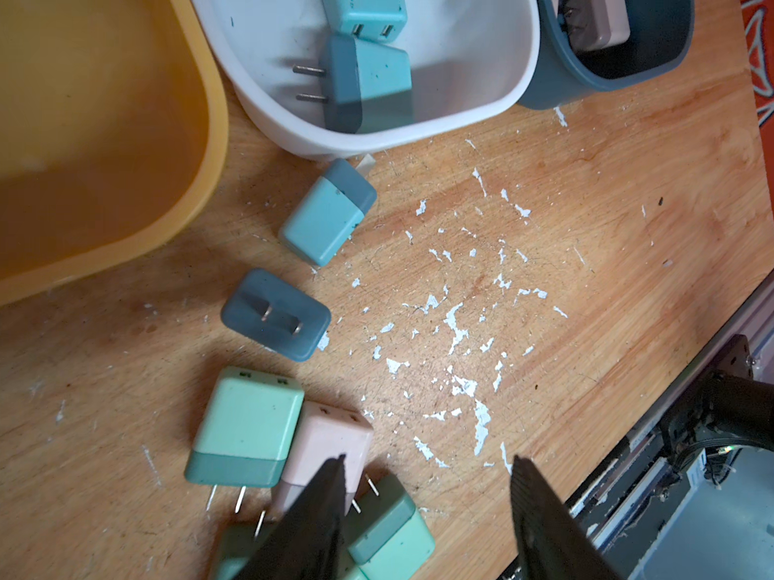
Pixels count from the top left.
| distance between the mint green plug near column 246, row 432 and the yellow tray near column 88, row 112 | 15 centimetres |
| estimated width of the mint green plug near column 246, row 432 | 4 centimetres |
